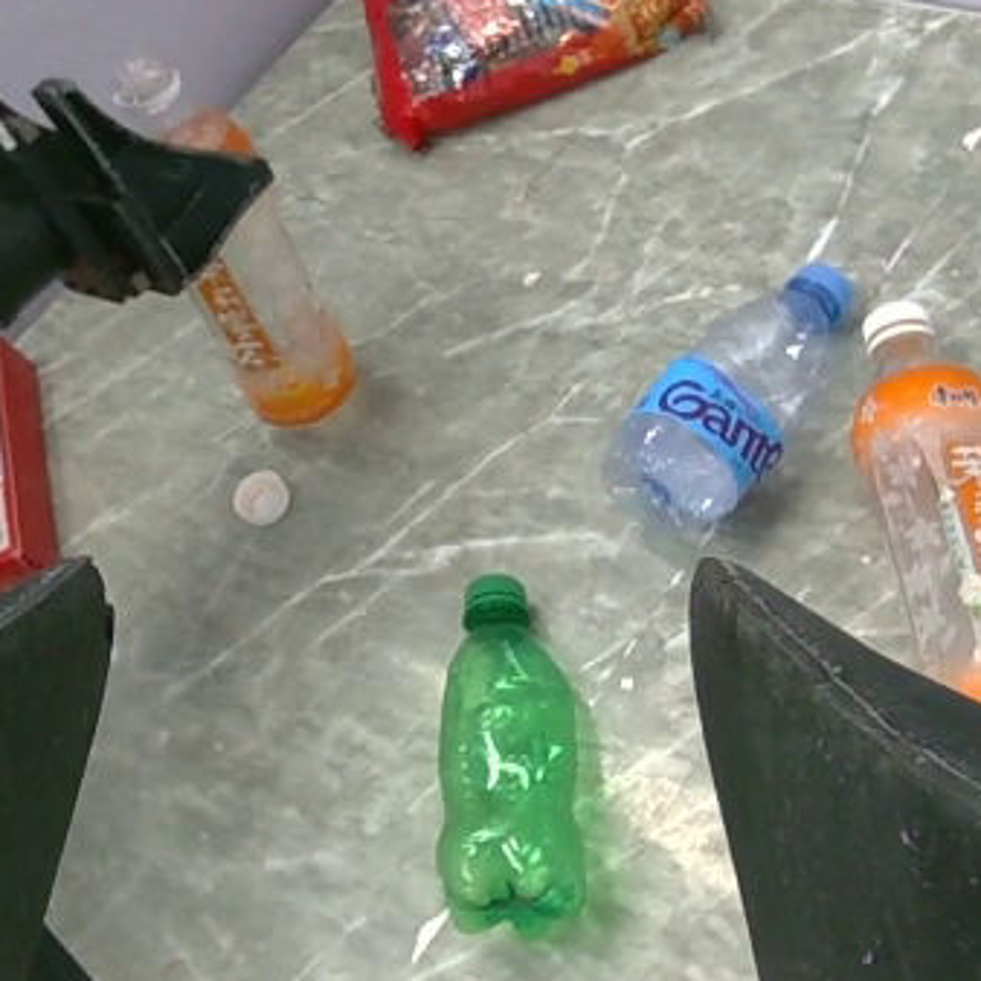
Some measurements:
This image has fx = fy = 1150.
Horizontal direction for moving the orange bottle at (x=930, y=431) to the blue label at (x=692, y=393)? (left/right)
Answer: left
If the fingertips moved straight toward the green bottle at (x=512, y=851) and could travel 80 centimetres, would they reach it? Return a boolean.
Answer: True
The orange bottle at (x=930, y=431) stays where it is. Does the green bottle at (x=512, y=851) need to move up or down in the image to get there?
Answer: up
